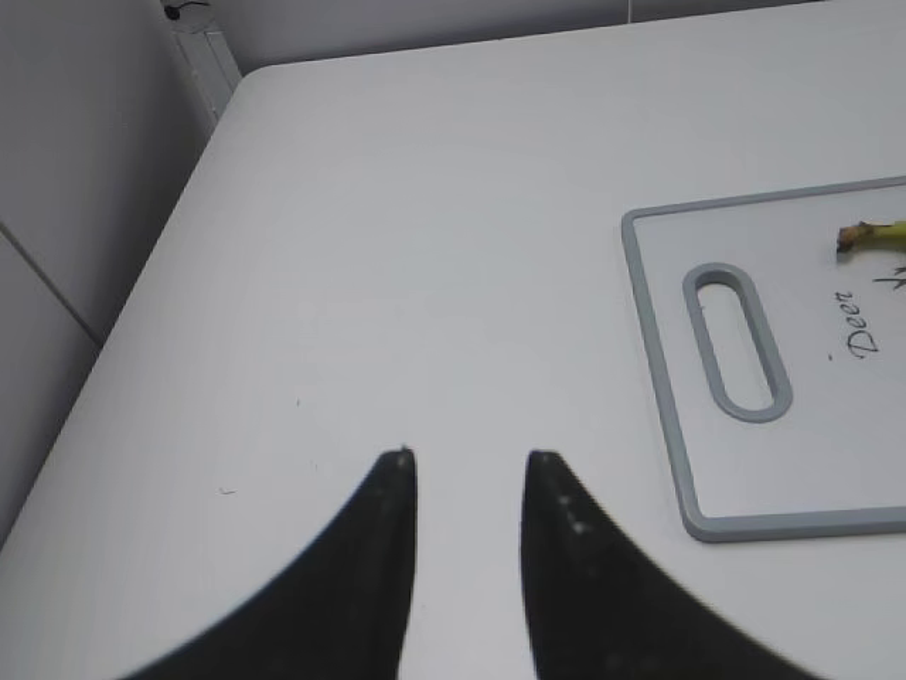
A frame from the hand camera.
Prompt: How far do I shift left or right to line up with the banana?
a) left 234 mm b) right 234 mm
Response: b)

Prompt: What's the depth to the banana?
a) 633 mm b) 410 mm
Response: b)

